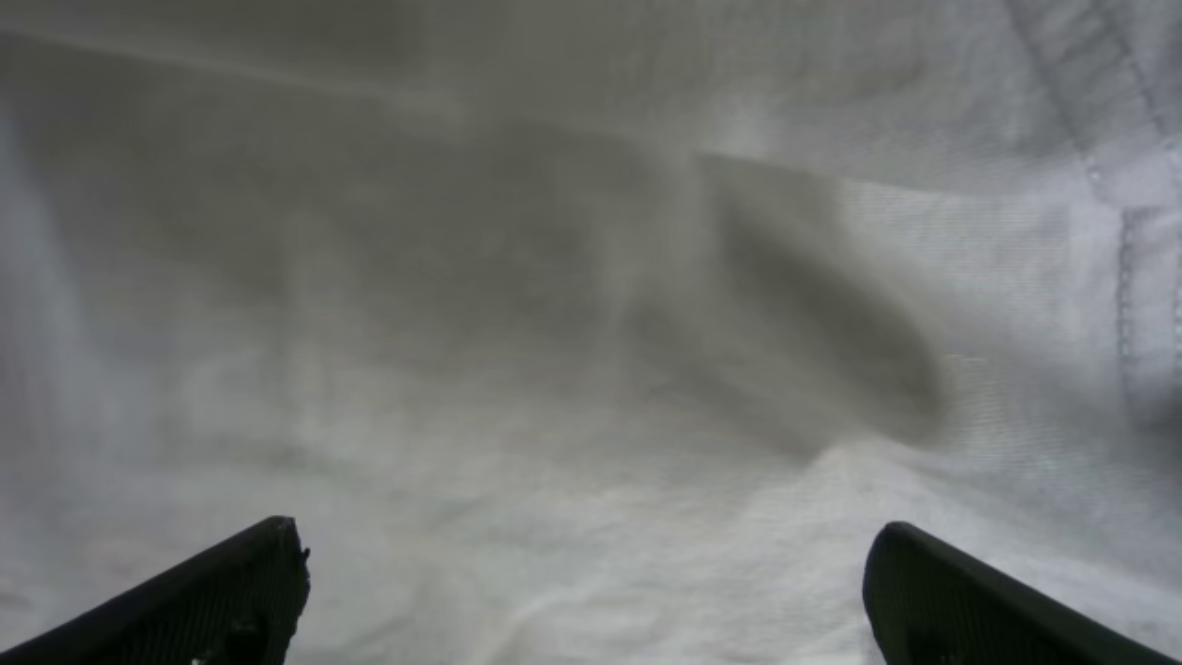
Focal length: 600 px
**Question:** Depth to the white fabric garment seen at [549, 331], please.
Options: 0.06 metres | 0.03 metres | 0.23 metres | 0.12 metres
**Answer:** 0.12 metres

